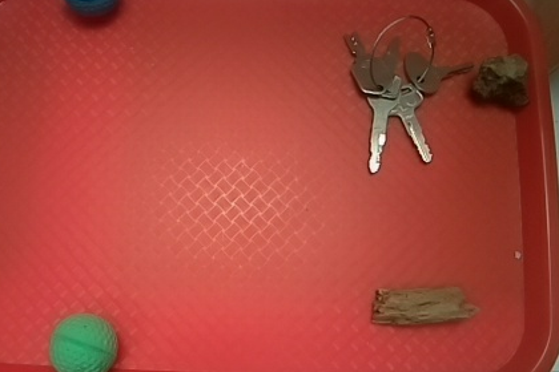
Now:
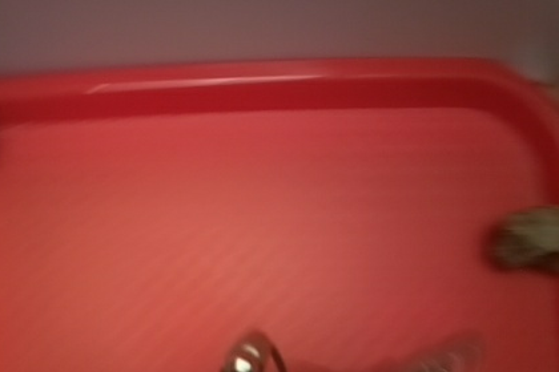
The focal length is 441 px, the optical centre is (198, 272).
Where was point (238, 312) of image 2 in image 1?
[295, 118]
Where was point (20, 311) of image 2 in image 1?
[141, 108]
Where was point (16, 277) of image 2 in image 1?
[139, 85]
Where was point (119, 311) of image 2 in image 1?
[211, 112]
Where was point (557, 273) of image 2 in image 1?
[518, 107]
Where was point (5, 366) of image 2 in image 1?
[128, 144]
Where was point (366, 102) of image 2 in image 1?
out of view
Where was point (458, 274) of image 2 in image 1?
[449, 105]
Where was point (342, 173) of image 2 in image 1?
[372, 33]
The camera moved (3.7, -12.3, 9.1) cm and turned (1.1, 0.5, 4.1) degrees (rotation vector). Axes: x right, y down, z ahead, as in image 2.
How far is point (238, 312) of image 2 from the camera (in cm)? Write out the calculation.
Match in image 1: (295, 118)
Lens distortion: small
Without the rotation = (295, 118) rotated by (-1.1, -0.5, -4.1) degrees = (279, 121)
Shift in y = 121 − 312 = -191 px
Pixels from centre = 121 − 272 = -151 px
Depth = (focal length × move down − pixels from centre × move ahead) ÷ shift = (441 × (-12.3) − (-151) × 9.1) ÷ (-191) = (-5424.3 − (-1374.1)) ÷ (-191) = -4050.2 ÷ (-191) = 21.2 cm
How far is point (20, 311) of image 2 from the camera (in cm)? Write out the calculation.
Match in image 1: (141, 108)
Lens distortion: small
Without the rotation = (141, 108) rotated by (-1.1, -0.5, -4.1) degrees = (126, 122)
Shift in y = 122 − 311 = -189 px
Pixels from centre = 122 − 272 = -150 px
Depth = (focal length × move down − pixels from centre × move ahead) ÷ shift = (441 × (-12.3) − (-150) × 9.1) ÷ (-189) = (-5424.3 − (-1365)) ÷ (-189) = -4059.3 ÷ (-189) = 21.5 cm
